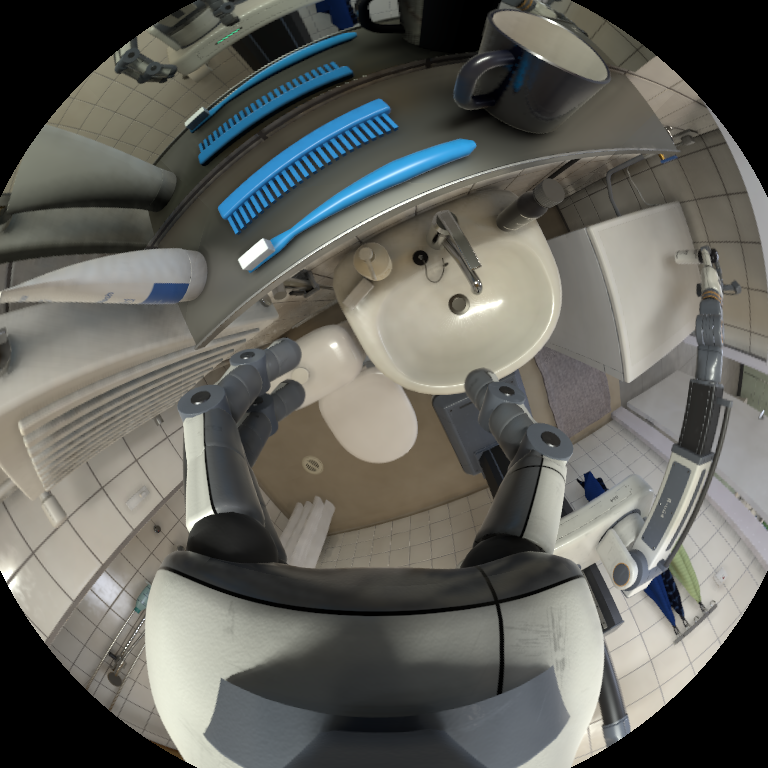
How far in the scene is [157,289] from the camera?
116 mm

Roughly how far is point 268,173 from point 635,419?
7.047 ft

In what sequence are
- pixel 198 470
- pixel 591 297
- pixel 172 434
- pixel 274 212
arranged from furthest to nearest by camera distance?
pixel 172 434 → pixel 591 297 → pixel 274 212 → pixel 198 470

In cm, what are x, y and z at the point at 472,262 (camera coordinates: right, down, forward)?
(15.2, -20.9, 39.2)

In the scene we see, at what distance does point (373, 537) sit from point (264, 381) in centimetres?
198.3

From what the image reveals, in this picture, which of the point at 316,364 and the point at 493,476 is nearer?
the point at 316,364

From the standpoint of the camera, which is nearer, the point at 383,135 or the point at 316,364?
the point at 383,135

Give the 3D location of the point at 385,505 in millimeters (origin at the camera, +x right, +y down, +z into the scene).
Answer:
(11, 906, 1775)

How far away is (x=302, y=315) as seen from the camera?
1.18m

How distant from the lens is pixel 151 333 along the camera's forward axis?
6.12 inches

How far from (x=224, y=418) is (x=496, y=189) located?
2.369ft

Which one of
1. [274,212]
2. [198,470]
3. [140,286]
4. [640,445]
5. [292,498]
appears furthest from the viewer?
[292,498]

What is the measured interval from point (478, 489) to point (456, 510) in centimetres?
22.2

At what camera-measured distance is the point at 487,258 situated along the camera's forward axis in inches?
23.82

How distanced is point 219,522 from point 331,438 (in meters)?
1.65

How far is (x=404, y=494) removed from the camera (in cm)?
172.3

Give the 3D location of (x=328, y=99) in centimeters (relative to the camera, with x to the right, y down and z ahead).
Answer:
(-4.3, -22.2, 10.8)

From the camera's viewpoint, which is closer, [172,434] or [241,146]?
[241,146]

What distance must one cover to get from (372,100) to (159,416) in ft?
2.39

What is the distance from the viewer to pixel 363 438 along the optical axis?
1.09 meters

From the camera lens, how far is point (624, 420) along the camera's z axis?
123.9cm

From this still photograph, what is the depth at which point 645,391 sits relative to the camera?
128.2 cm

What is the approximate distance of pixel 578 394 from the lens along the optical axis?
4.479ft
